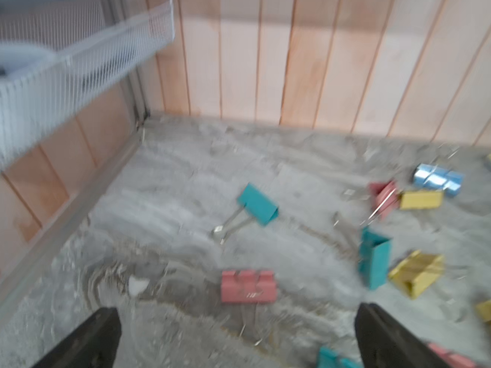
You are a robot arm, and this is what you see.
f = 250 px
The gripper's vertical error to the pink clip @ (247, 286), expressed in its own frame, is 4 inches down.
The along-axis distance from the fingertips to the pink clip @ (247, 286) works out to 4 inches.
